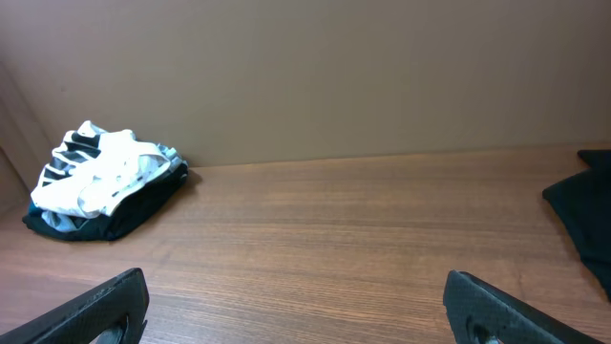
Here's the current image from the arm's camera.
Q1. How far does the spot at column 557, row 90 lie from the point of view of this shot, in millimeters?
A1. 483 mm.

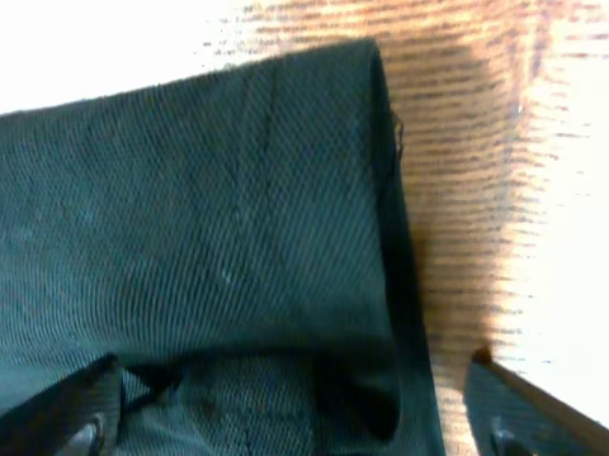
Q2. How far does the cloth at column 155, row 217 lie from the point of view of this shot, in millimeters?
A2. 74 mm.

